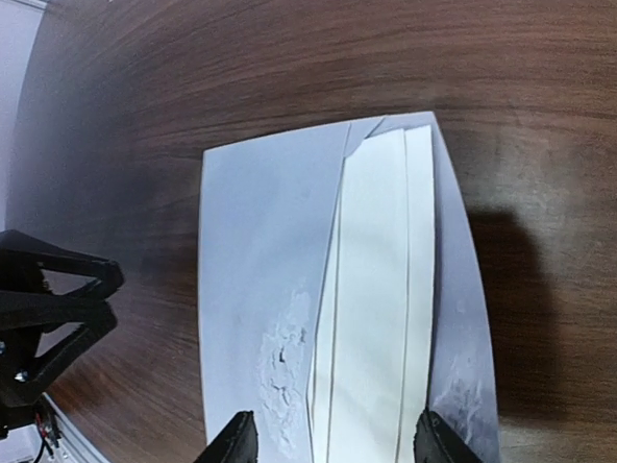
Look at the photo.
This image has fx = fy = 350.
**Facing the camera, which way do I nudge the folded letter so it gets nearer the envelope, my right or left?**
Right

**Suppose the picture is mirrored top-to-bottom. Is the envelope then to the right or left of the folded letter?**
Left

